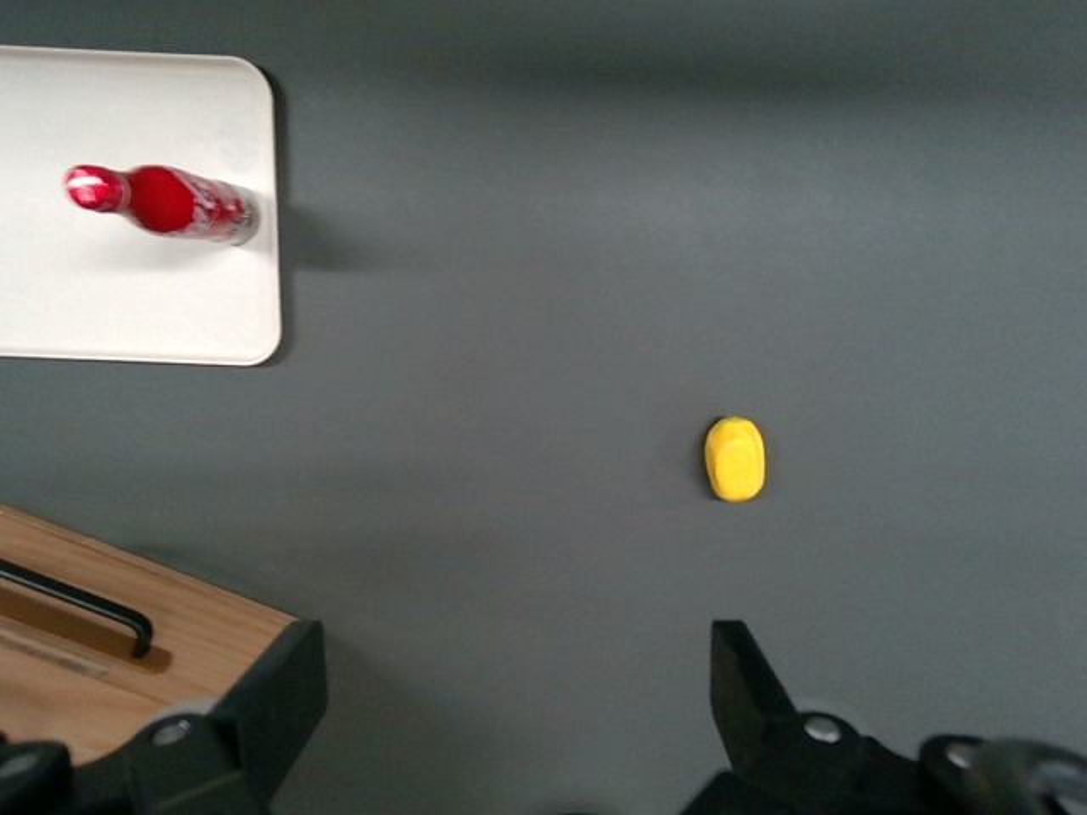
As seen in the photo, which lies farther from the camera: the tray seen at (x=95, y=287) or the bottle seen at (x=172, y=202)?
The tray.
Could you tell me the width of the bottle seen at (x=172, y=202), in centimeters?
4.9 cm.
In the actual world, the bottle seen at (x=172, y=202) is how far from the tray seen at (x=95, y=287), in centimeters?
20.3 cm.
